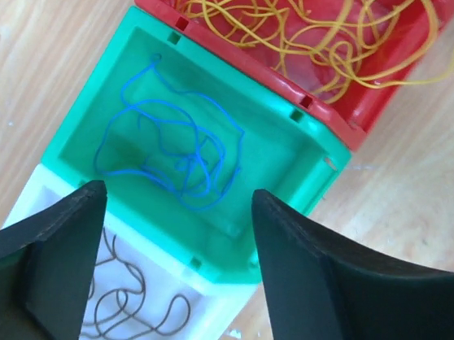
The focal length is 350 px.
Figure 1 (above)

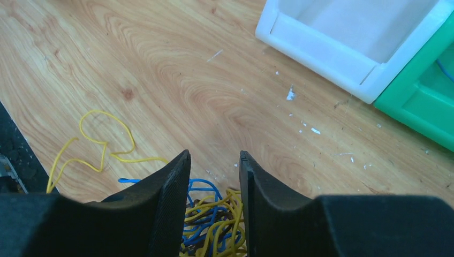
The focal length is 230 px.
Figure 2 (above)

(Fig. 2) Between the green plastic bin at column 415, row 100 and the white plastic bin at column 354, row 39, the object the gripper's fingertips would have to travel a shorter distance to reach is the green plastic bin.
